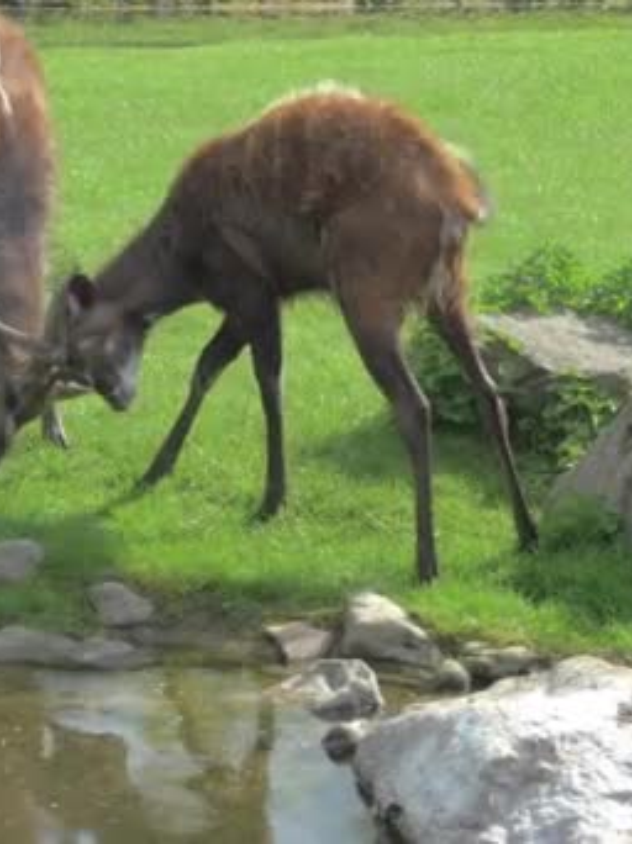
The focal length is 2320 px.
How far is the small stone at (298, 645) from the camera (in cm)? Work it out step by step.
Edges: (271, 643), (333, 633)
True span ≈ 26.4 cm
Apparent span = √((333 - 271)² + (643 - 633)²) = 63 px
Distance = focal length · true span / apparent span = 2320 · 26.4 / 63 = 972.2 cm
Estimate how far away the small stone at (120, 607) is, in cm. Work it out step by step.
Edges: (91, 605), (154, 605)
True span ≈ 27.6 cm
Apparent span = 154 - 91 = 63 px
Distance = focal length · true span / apparent span = 2320 · 27.6 / 63 = 1016.4 cm
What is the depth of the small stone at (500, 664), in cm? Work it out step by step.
Edges: (471, 679), (544, 657)
True span ≈ 31.1 cm
Apparent span = √((544 - 471)² + (679 - 657)²) = 76 px
Distance = focal length · true span / apparent span = 2320 · 31.1 / 76 = 949.4 cm
